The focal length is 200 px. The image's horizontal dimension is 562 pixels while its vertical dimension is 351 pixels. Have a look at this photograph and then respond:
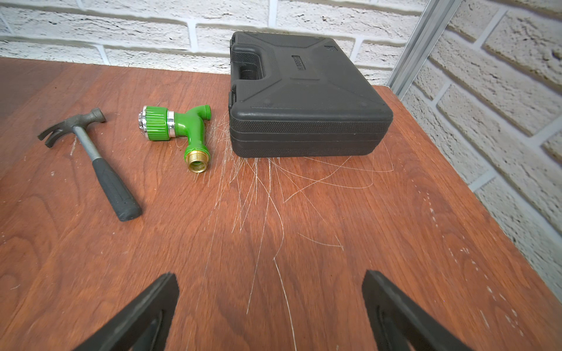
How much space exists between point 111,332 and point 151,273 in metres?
0.110

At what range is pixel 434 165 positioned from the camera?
276 mm

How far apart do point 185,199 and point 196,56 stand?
0.939 ft

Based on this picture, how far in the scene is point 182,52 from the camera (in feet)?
1.172

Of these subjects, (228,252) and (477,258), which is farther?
(477,258)

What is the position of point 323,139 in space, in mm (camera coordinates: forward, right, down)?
(227, 57, -37)

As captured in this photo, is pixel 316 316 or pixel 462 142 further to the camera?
pixel 462 142

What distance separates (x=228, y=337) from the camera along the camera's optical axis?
0.448 ft

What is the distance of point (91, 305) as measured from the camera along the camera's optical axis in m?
0.140

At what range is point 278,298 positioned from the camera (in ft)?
0.506

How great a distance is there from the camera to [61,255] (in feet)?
0.515

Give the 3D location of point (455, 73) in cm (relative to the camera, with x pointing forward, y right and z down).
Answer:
(31.0, 28.6, -14.7)

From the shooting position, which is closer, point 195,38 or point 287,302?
point 287,302

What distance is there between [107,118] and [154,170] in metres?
0.117

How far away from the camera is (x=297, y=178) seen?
22.7 cm

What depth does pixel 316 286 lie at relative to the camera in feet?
0.531

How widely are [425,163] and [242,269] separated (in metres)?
0.277

